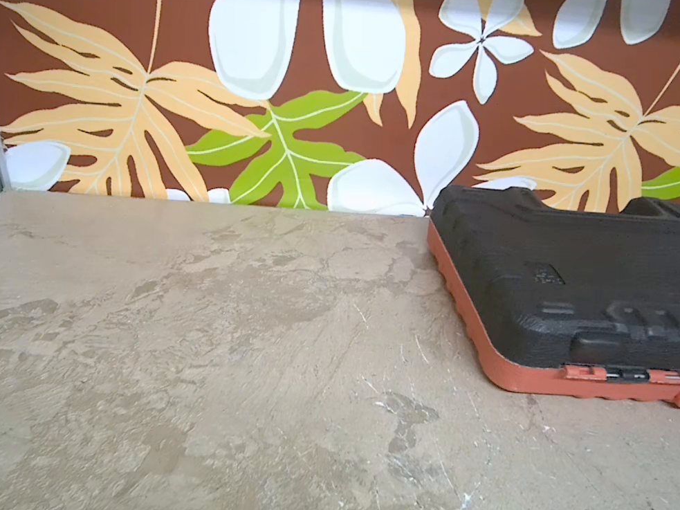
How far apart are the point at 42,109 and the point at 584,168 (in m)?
0.570

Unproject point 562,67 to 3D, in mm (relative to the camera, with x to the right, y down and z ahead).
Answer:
(213, -169, 483)

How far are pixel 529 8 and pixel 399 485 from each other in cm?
41.1

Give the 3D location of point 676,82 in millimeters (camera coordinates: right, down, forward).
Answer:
(330, -159, 503)

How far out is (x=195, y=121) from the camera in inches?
18.55

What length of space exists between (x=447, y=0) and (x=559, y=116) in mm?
165

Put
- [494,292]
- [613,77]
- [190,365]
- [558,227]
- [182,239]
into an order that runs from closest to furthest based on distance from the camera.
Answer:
[190,365], [494,292], [558,227], [182,239], [613,77]

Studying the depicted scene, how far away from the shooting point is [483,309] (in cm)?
31.2

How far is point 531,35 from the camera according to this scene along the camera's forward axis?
1.529 feet

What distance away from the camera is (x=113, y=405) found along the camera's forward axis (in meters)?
0.251

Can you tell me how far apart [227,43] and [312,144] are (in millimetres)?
122

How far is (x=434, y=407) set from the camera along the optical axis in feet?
0.936

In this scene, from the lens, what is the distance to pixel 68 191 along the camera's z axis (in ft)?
1.610

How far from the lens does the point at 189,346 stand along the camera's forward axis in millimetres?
298

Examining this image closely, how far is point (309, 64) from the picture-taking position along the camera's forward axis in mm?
457

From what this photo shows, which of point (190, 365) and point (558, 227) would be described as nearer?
point (190, 365)

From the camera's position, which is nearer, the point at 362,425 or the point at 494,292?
the point at 362,425

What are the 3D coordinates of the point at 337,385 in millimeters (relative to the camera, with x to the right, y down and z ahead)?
(-3, 77, 289)

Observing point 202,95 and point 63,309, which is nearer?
point 63,309

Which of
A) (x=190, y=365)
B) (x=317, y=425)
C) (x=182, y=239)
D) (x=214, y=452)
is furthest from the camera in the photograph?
(x=182, y=239)

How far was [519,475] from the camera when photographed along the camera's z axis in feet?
0.835

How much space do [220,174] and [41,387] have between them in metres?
0.293

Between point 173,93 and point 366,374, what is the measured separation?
1.067 ft
